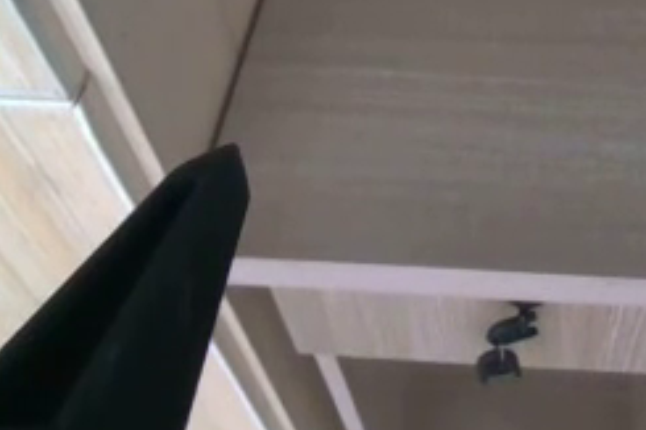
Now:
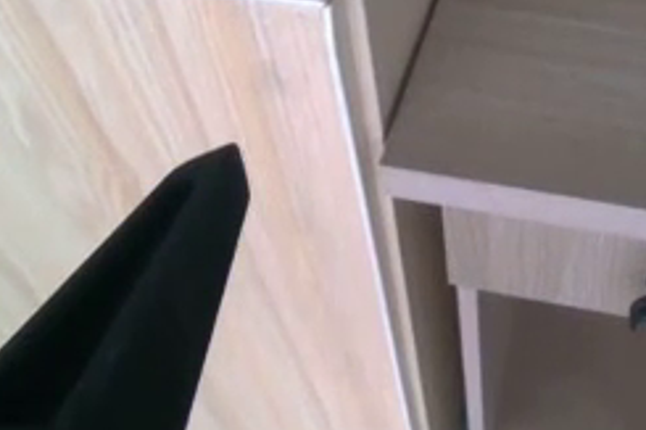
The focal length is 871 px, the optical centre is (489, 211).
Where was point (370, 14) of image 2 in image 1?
[136, 102]
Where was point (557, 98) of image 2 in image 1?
[372, 157]
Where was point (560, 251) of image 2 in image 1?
[400, 313]
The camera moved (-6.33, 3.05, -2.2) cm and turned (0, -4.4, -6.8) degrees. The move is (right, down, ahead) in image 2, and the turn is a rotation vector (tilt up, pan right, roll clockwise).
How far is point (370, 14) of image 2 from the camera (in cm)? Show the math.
Match in image 1: (136, 102)
Lens distortion: small
With the camera's turn undone = (136, 102) rotated by (0, 4.4, 6.8) degrees = (226, 69)
Shift in x = 226 - 370 = -144 px
Pixels from centre = 226 - 489 = -263 px
Depth = (focal length · move right - pixels from centre · move ahead) / shift = (871 · (-6.33) - (-263) · (-2.2)) / (-144) = (-5513.43 - 578.6) / (-144) = -6092.03 / (-144) = 42.3 cm
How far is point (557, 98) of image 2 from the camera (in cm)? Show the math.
Match in image 1: (372, 157)
Lens distortion: small
With the camera's turn undone = (372, 157) rotated by (0, 4.4, 6.8) degrees = (447, 148)
Shift in x = 447 - 557 = -110 px
Pixels from centre = 447 - 489 = -42 px
Depth = (focal length · move right - pixels from centre · move ahead) / shift = (871 · (-6.33) - (-42) · (-2.2)) / (-110) = (-5513.43 - 92.4) / (-110) = -5605.83 / (-110) = 51.0 cm
